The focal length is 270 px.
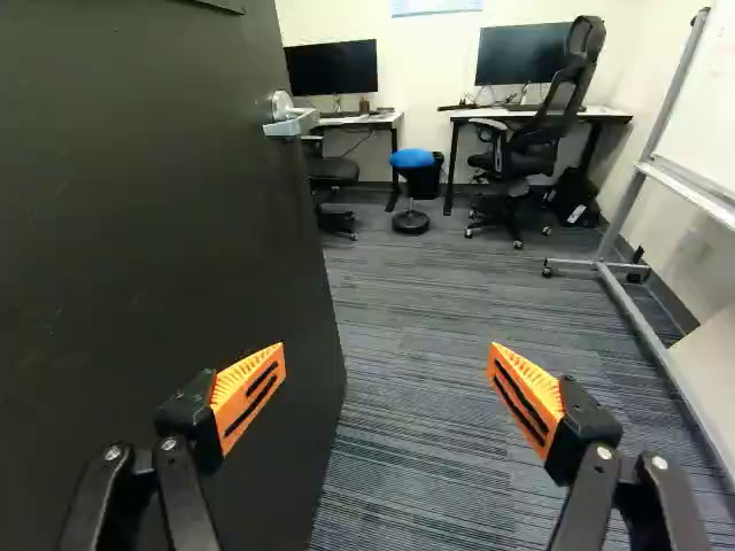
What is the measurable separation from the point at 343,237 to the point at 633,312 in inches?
73.73

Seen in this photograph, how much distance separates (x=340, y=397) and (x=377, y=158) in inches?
103.04

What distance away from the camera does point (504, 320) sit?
143.1cm

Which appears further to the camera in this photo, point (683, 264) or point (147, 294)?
point (683, 264)

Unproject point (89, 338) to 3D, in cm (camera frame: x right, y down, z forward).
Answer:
(-23.0, 4.1, 21.3)

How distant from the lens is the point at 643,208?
168.3cm

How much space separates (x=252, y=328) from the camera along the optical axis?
1.462 ft

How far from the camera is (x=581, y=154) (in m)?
2.387

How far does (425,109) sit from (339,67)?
2.771 ft

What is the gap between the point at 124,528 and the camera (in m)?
0.089

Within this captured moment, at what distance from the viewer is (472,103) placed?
2.399 metres

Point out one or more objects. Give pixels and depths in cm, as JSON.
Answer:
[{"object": "door", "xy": [149, 218], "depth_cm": 26.0}, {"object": "blue-topped stool", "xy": [411, 161], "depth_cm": 190.4}, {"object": "office chair", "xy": [540, 138], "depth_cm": 165.3}, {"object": "wheeled whiteboard", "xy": [655, 172], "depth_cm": 114.2}]

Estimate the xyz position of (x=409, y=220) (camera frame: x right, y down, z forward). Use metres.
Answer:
(0.264, -0.552, 2.272)

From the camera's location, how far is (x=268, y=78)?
45.6 cm

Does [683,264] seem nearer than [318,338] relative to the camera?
No

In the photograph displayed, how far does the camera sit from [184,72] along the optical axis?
0.290 meters

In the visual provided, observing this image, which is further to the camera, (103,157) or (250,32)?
(250,32)

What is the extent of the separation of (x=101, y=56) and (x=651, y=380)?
1.737m
